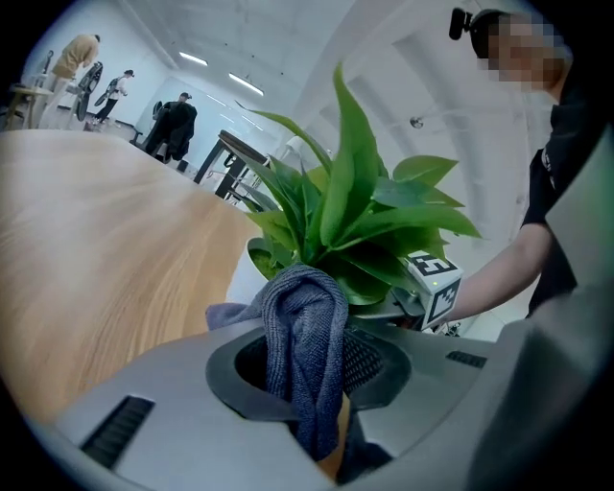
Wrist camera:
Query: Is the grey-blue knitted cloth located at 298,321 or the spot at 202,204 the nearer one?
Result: The grey-blue knitted cloth located at 298,321.
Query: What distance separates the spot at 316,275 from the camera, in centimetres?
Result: About 8.6 centimetres.
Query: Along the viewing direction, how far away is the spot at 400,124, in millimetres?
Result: About 2118 millimetres.
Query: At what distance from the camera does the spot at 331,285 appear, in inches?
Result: About 3.4 inches.
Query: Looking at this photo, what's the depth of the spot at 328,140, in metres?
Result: About 4.100 metres.
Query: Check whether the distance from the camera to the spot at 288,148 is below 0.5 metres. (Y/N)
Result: N.
